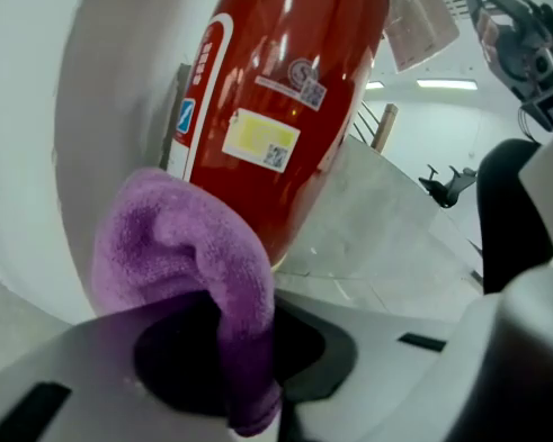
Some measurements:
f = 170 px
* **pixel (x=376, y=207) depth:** 34.3 centimetres
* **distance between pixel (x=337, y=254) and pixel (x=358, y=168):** 18.9 centimetres
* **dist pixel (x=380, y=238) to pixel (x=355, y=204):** 14.6 centimetres
